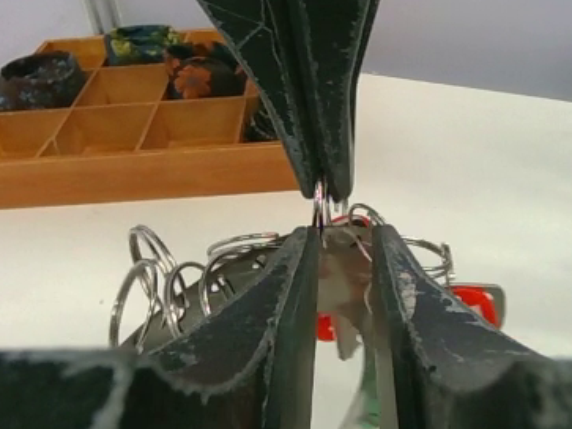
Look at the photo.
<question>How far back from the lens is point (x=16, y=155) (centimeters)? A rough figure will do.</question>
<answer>62 cm</answer>
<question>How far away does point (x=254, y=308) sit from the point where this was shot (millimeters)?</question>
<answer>97 mm</answer>
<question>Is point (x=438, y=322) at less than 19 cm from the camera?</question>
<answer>Yes</answer>
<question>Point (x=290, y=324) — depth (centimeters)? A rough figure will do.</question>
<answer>9 cm</answer>
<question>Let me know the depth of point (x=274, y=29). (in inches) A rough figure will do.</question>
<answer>4 in</answer>
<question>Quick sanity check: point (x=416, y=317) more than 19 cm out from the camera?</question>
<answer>No</answer>
